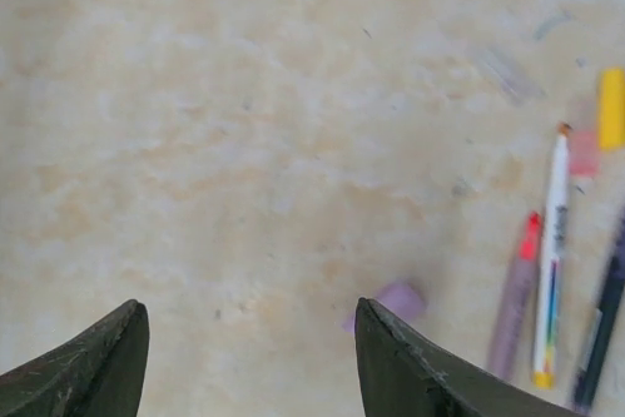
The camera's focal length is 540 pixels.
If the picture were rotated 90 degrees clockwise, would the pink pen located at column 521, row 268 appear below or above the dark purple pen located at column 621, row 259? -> Above
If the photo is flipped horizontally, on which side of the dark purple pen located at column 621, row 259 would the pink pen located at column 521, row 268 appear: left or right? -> Right
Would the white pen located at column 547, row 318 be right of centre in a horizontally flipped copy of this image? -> No
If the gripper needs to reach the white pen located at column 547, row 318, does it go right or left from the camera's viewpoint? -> Right
